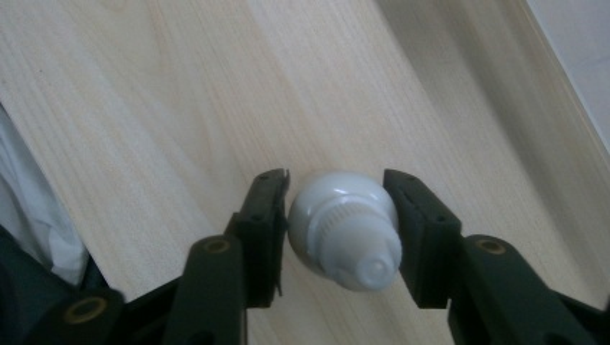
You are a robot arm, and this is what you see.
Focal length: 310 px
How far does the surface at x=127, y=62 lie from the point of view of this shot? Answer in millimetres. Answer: about 129 mm
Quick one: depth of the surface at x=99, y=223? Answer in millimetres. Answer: about 131 mm
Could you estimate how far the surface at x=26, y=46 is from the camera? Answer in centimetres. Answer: about 12.8 cm
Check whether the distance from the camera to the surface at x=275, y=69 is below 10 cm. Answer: no
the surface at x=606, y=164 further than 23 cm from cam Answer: no
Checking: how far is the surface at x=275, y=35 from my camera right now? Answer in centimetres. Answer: about 13.0 cm
